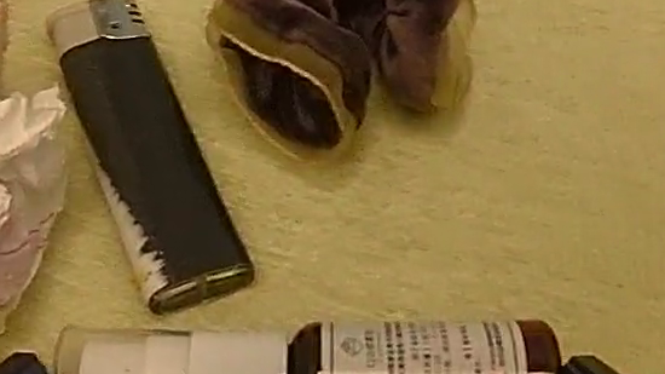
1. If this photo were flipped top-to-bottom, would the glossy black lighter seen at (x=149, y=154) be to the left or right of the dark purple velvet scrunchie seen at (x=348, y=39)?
left
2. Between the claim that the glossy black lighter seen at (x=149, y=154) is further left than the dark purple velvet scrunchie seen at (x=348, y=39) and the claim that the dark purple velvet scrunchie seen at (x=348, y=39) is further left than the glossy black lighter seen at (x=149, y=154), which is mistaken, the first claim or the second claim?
the second claim
